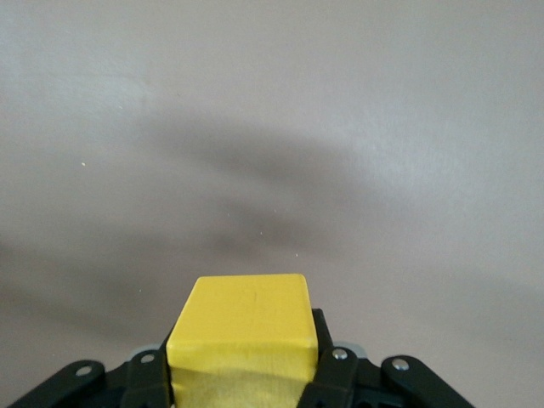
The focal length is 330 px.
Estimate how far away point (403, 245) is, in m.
0.324
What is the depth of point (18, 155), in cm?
38.1
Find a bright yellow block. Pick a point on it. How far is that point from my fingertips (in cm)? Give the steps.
Where the fingertips would meet: pixel (252, 325), depth ~ 16.4 cm
Bright yellow block: pixel (242, 344), depth ~ 11.4 cm
Ahead = object depth - fingertip depth = 11.4 - 16.4 = -5.0 cm
Right of the fingertips ~ 0.0 cm
Down from the fingertips ~ -1.1 cm
Distance = sqrt(ahead**2 + right**2 + down**2) = sqrt((-5.0)**2 + 0.0**2 + (-1.1)**2) = 5.1 cm
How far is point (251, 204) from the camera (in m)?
0.344
